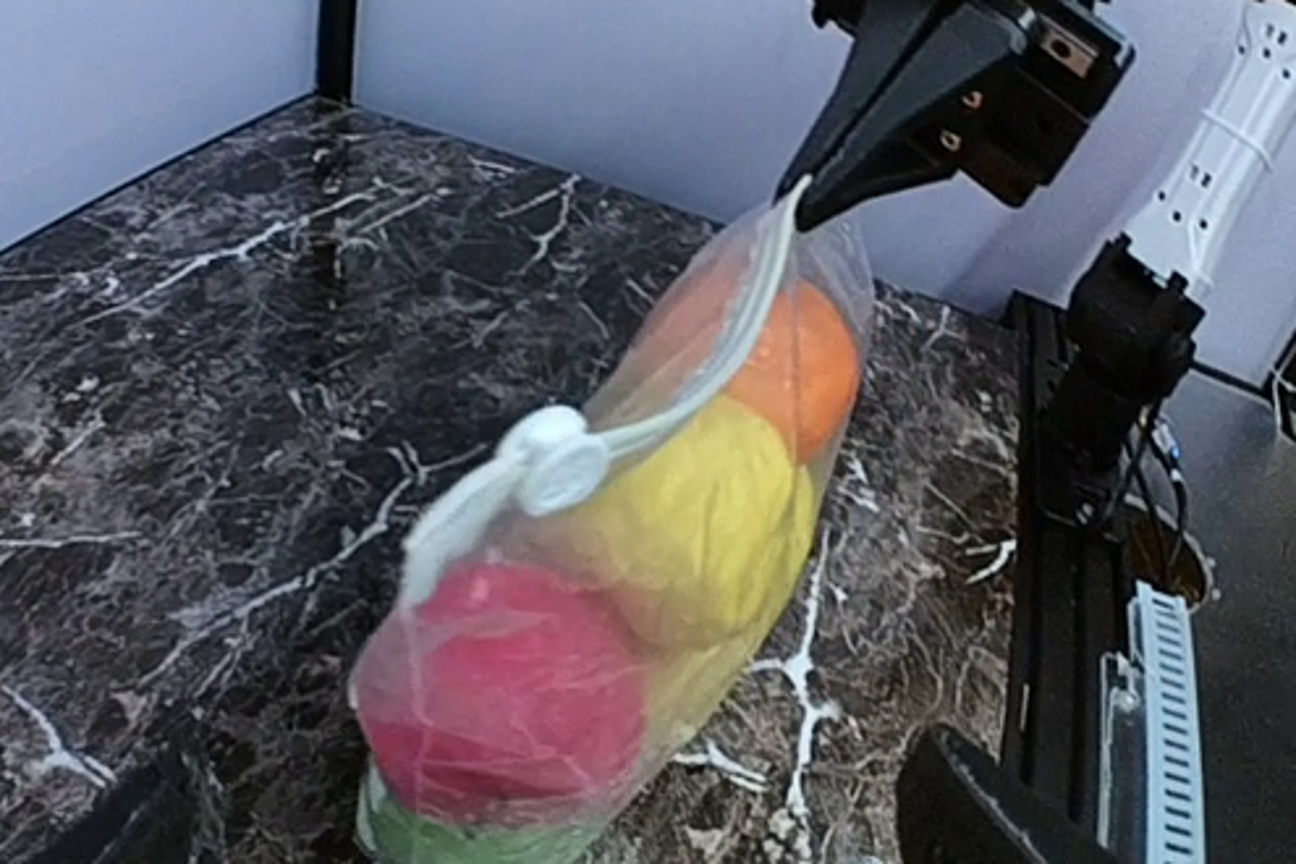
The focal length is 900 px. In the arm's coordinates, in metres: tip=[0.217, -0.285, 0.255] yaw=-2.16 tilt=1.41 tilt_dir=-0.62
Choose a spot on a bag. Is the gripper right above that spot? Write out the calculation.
Bag: pixel (532, 742)
Spot straight below the gripper: below the picture
Gap right in the picture ≈ 0.007 m
Gap up in the picture ≈ 0.056 m
Picture right, in the arm's axes = (cos(yaw), sin(yaw)) = (cos(-2.16), sin(-2.16)) = (-0.556, -0.831)
Picture up, in the arm's axes = (-sin(yaw), cos(yaw)) = (0.831, -0.556)
Move = gap right × picture right + gap up × picture up = 0.007 × (-0.556, -0.831) + 0.056 × (0.831, -0.556) = (0.043, -0.037) m
New position = tip + move = (0.217, -0.285) + (0.043, -0.037) = (0.260, -0.322) m
Length of the move = √(0.043² + (-0.037)²) = 0.057 m
Lined up (within 0.02 m)? 0.057 ≥ 0.02, so no
